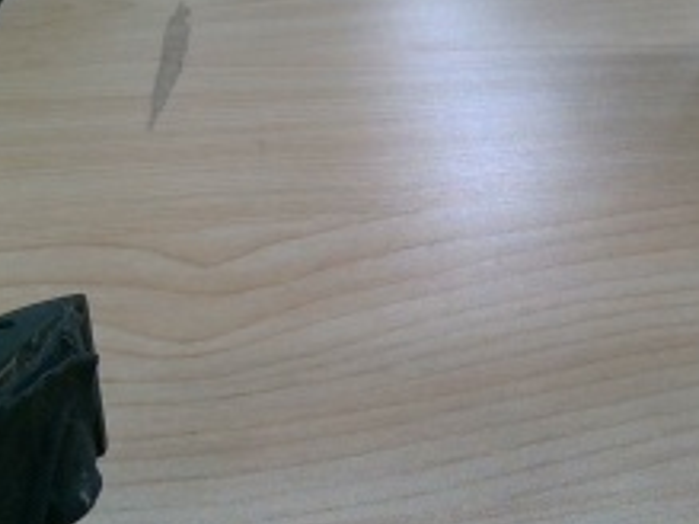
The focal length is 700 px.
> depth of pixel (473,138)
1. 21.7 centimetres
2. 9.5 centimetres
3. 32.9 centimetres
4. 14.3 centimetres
1
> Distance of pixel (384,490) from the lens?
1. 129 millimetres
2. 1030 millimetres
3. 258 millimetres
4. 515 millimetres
1
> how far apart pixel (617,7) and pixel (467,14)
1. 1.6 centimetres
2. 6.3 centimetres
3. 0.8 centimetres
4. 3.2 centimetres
2
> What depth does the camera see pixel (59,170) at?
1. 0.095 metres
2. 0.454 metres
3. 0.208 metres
3
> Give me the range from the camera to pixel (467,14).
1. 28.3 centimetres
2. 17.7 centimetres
1
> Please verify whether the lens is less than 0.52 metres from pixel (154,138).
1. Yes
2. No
1
